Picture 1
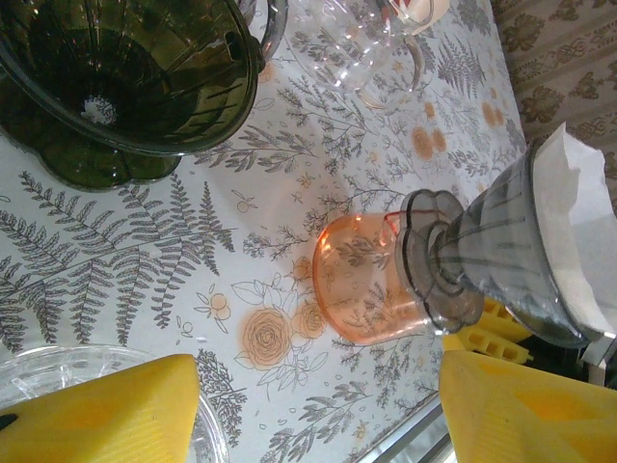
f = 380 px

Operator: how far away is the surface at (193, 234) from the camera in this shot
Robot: 9.2 inches.
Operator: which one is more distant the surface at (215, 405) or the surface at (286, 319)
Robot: The surface at (286, 319).
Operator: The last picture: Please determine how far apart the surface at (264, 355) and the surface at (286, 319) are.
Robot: 1.2 inches.
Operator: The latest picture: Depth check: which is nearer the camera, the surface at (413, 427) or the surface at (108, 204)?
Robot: The surface at (108, 204).
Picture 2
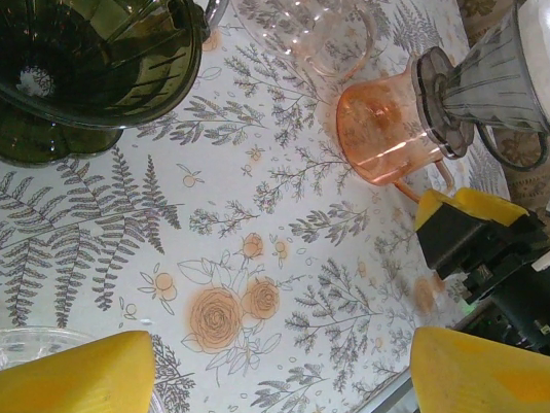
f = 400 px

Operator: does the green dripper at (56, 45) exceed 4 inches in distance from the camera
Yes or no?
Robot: Yes.
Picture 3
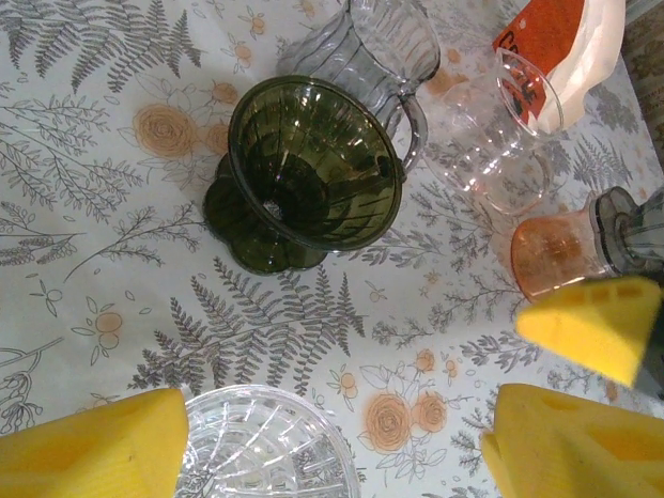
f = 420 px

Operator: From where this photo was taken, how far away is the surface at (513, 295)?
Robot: 15.7 inches.
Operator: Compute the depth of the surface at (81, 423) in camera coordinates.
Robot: 2.9 inches.
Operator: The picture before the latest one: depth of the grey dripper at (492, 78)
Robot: 10.8 inches.
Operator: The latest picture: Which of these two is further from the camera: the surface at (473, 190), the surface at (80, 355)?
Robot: The surface at (473, 190).
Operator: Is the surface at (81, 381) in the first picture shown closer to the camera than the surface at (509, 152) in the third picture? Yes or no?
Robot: Yes.
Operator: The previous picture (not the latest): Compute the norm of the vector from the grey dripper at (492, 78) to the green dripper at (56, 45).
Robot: 10.8 inches.
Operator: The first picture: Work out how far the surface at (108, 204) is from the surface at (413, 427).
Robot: 12.1 inches.
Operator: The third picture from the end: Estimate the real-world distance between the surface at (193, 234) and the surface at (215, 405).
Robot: 4.1 inches.
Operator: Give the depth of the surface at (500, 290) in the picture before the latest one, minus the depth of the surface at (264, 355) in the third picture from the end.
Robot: 2.3 inches.
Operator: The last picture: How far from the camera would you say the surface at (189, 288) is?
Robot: 10.0 inches.
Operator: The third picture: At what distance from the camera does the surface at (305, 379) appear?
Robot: 10.8 inches.
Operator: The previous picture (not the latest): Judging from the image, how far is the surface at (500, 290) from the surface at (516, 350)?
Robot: 10.6 inches.
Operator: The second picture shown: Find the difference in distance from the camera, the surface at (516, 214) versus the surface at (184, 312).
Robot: 4.3 inches.
